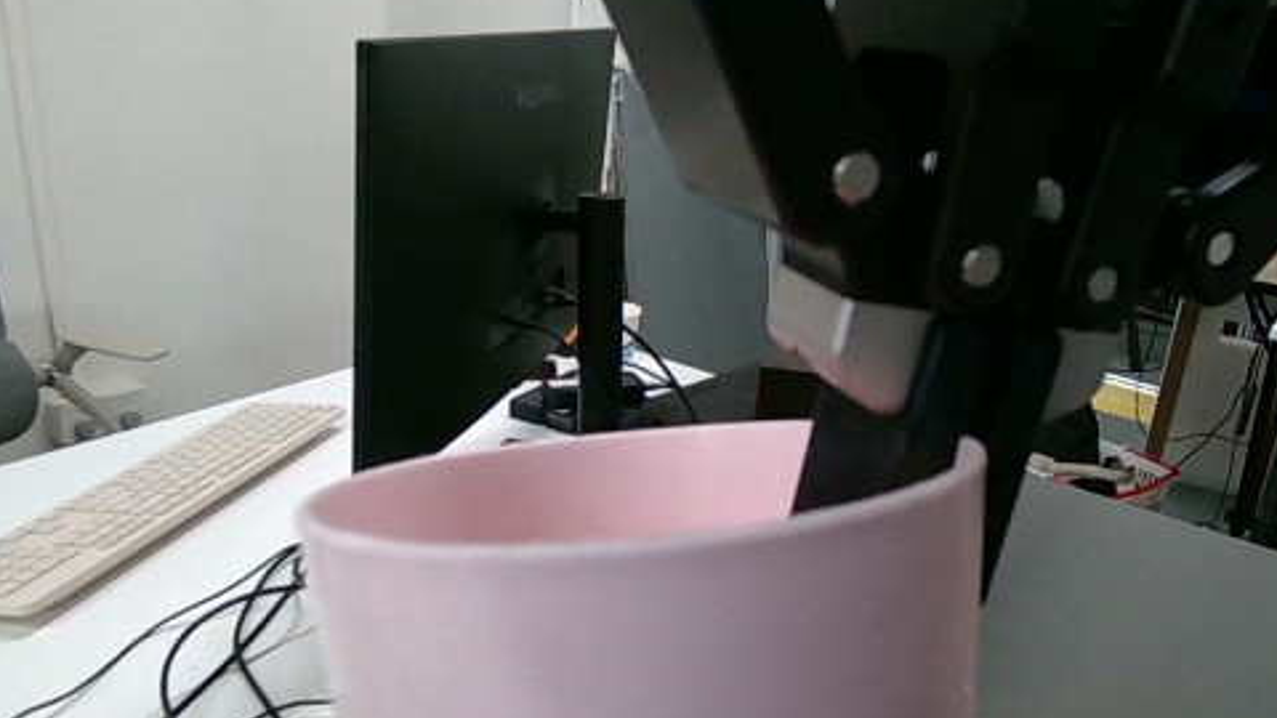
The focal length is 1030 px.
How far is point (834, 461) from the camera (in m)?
0.14
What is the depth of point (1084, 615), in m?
0.94
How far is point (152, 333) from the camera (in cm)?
220.8
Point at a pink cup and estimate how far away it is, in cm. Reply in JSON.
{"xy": [658, 714], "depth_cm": 7.9}
